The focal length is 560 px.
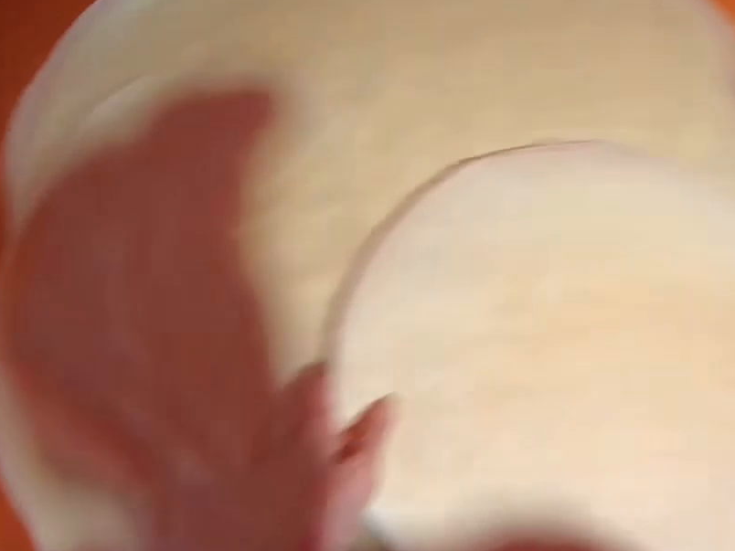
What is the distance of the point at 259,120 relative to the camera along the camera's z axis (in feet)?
1.61

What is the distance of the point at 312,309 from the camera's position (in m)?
0.42

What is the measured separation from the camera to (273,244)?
1.459ft

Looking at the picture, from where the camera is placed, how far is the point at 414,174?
1.480 feet

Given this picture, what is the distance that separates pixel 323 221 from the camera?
0.45 metres

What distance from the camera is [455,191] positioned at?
442mm

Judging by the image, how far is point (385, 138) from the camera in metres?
0.47
